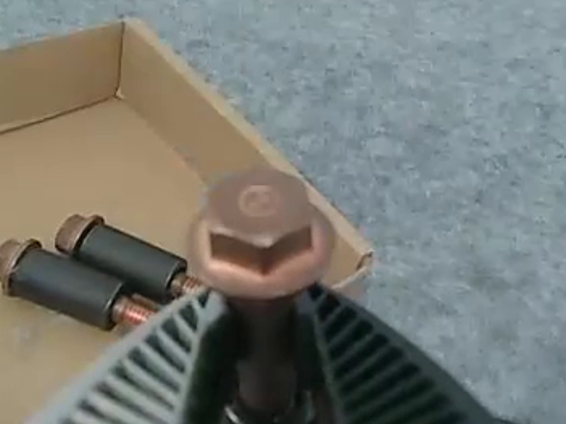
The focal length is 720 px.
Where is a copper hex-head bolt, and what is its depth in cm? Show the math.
Location: (260, 244)
Edges: (191, 233), (332, 233)
Apparent size = 332 - 191 = 141 px
True size ~ 2.3 cm
Depth = focal length * true size / apparent size = 720 * 2.3 / 141 = 11.7 cm
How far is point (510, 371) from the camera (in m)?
0.31
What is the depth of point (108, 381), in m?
0.10
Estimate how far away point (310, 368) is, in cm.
11.6
